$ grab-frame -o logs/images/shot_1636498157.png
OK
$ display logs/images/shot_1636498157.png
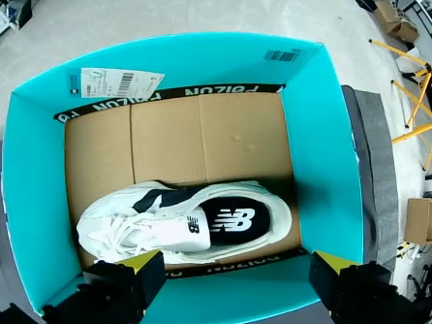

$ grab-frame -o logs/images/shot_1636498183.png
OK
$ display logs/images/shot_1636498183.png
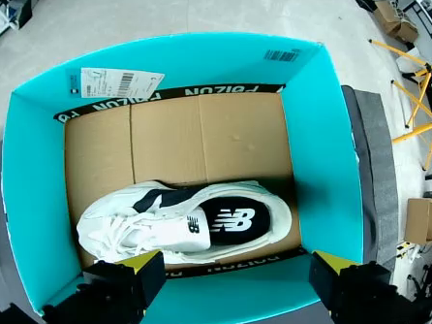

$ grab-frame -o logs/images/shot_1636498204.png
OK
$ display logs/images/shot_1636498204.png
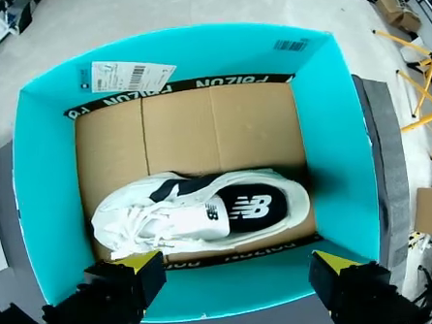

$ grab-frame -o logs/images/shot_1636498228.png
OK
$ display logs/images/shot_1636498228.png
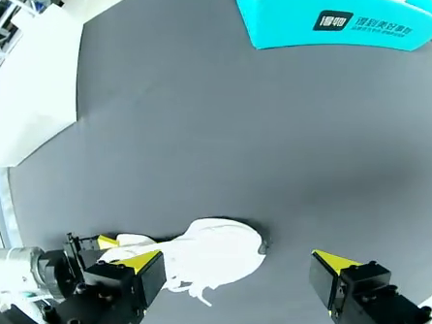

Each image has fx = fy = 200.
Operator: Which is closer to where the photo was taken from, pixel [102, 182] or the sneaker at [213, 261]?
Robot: The sneaker at [213, 261].
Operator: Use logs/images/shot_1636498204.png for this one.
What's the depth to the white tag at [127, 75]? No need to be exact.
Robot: Somewhere near 9 inches.
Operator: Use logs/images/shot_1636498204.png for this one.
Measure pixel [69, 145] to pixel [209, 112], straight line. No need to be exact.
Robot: My estimate is 10 inches.
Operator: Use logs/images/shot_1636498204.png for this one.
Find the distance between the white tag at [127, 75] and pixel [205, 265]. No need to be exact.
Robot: About 11 inches, straight-line.
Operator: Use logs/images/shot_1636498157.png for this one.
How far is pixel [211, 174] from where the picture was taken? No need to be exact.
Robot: About 12 inches.
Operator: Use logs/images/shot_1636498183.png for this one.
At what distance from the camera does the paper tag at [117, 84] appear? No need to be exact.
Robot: 9 inches, roughly.
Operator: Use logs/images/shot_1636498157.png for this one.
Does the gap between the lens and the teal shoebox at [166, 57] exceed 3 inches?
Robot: Yes.
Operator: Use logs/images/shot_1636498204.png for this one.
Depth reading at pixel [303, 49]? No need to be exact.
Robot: The camera is 8 inches from pixel [303, 49].
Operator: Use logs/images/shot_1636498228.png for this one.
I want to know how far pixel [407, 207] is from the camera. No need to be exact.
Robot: 10 inches.
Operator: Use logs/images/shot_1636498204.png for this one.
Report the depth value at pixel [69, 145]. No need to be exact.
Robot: The camera is 11 inches from pixel [69, 145].
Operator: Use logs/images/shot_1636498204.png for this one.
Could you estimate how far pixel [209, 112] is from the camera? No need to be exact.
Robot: About 13 inches from the camera.
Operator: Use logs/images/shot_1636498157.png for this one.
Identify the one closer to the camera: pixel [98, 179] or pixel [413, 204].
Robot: Pixel [98, 179], by the look of it.
